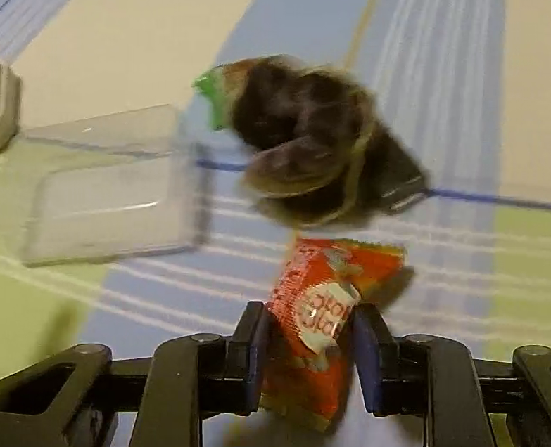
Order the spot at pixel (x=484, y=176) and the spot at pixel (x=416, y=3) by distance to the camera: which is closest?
the spot at pixel (x=484, y=176)

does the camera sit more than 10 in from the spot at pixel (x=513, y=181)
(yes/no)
no

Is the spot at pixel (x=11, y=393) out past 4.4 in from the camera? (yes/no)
no

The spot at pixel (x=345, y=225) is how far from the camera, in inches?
approx. 8.0 in

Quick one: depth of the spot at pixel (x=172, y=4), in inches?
approx. 12.2 in

